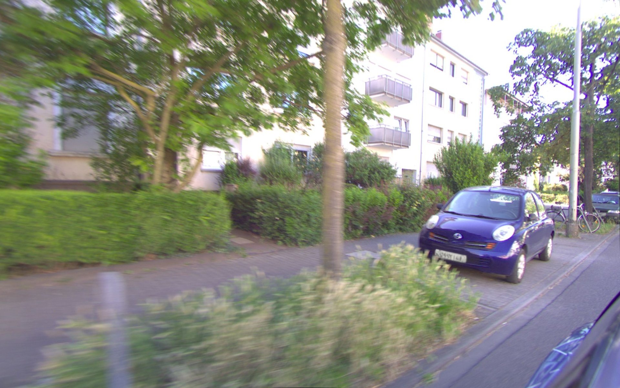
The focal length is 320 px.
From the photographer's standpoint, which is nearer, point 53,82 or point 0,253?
point 0,253

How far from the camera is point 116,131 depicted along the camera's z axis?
694 centimetres

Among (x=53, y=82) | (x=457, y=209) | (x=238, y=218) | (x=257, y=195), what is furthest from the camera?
(x=238, y=218)

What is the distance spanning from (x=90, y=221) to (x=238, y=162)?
779 centimetres

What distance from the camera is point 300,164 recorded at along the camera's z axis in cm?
1363

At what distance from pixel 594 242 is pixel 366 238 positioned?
6944mm

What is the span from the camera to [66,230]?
4.23 m

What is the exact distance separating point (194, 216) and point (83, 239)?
1.55m

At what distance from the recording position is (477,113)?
30.4 metres

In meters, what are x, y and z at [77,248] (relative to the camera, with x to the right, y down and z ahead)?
(-3.09, 0.76, 4.34)

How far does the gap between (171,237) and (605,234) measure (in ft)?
45.2

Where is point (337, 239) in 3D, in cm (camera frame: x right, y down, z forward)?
(78, 117, 798)

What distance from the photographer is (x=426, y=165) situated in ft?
79.0

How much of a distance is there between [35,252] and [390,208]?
778 cm

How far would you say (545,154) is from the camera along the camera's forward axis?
12791 millimetres

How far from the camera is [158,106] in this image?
5844 millimetres

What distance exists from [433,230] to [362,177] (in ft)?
28.1

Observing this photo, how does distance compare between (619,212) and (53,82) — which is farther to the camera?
(619,212)

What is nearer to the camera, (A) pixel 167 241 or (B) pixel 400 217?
(A) pixel 167 241

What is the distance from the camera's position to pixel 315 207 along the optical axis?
7449mm

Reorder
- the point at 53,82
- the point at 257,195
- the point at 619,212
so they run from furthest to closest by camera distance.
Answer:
the point at 619,212 → the point at 257,195 → the point at 53,82

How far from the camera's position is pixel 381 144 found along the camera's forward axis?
19267mm

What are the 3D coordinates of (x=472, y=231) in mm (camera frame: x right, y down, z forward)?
(2756, 648, 5287)
